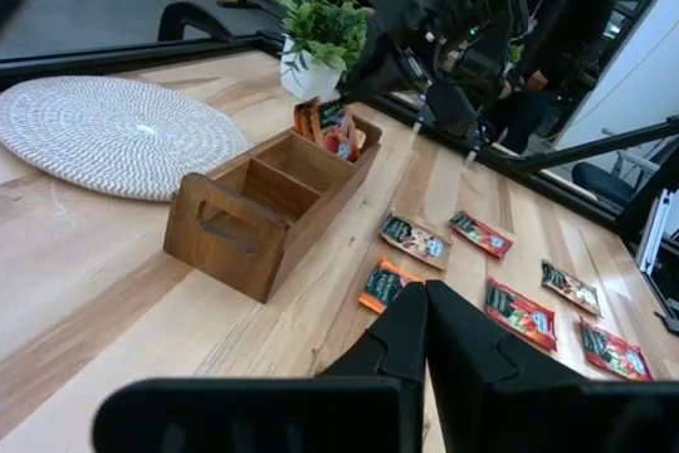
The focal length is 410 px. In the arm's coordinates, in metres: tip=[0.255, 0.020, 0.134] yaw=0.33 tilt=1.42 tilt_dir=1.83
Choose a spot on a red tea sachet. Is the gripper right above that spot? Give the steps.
Red tea sachet: at (522, 316)
Going straight down, the gripper lands: below the picture
Error right in the picture ≈ 0.185 m
Error up in the picture ≈ 0.211 m
Picture right, in the arm's axes = (cos(yaw), sin(yaw)) = (cos(0.33), sin(0.33)) = (0.946, 0.324)
Picture up, in the arm's axes = (-sin(yaw), cos(yaw)) = (-0.324, 0.946)
Move = error right × picture right + error up × picture up = 0.185 × (0.946, 0.324) + 0.211 × (-0.324, 0.946) = (0.107, 0.260) m
Target = tip + move = (0.255, 0.020) + (0.107, 0.260) = (0.362, 0.280) m
Length of the move = √(0.107² + 0.260²) = 0.281 m
Lined up (within 0.02 m)? 0.281 ≥ 0.02, so no
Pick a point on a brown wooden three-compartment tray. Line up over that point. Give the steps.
Brown wooden three-compartment tray: at (254, 209)
Going straight down, the gripper lands: below the picture
Error right in the picture ≈ -0.067 m
Error up in the picture ≈ 0.131 m
Picture right, in the arm's axes = (cos(yaw), sin(yaw)) = (cos(0.33), sin(0.33)) = (0.946, 0.324)
Picture up, in the arm's axes = (-sin(yaw), cos(yaw)) = (-0.324, 0.946)
Move = error right × picture right + error up × picture up = -0.067 × (0.946, 0.324) + 0.131 × (-0.324, 0.946) = (-0.106, 0.102) m
Target = tip + move = (0.255, 0.020) + (-0.106, 0.102) = (0.149, 0.122) m
Length of the move = √((-0.106)² + 0.102²) = 0.147 m
Lined up to begin with (within 0.02 m)? 0.147 ≥ 0.02, so no
